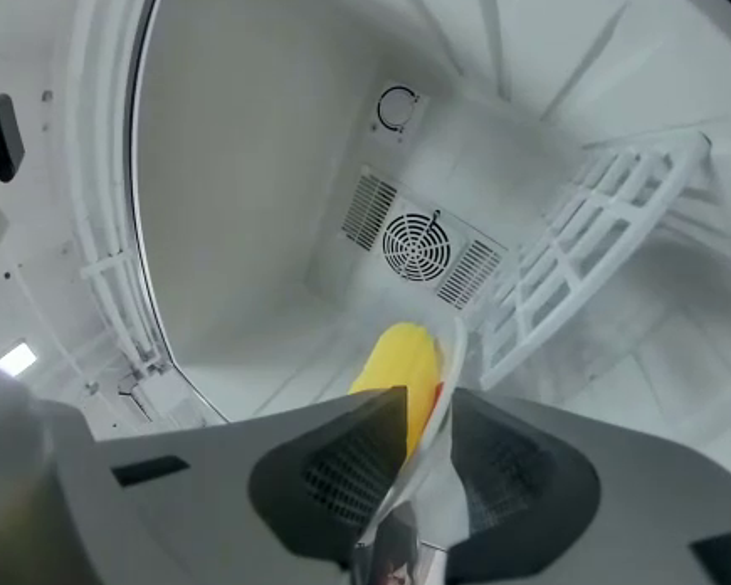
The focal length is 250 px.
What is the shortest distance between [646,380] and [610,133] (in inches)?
8.43

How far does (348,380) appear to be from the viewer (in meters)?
0.33

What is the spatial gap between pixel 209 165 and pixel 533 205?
274 millimetres

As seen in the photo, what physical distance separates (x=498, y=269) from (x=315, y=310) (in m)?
0.27

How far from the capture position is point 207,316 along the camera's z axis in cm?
26.7

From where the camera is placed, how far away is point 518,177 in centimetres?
19.0

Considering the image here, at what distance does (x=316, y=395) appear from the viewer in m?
0.30

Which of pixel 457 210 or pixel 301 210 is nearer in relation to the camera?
pixel 457 210

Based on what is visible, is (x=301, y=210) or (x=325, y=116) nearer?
(x=325, y=116)

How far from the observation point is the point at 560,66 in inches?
2.25

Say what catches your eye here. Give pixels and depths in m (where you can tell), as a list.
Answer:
- wire shelf (602, 236)
- corn (397, 367)
- round fan grille (414, 242): 0.274 m

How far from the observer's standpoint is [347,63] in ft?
0.57

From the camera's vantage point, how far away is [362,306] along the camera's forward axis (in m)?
0.37

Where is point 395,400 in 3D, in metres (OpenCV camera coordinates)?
(0.011, 0.046, 0.105)

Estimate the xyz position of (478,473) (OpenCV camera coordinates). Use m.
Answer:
(0.042, 0.076, 0.087)

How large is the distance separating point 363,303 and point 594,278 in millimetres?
307

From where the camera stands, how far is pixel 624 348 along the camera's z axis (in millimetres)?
176

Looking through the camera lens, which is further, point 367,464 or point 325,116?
point 325,116
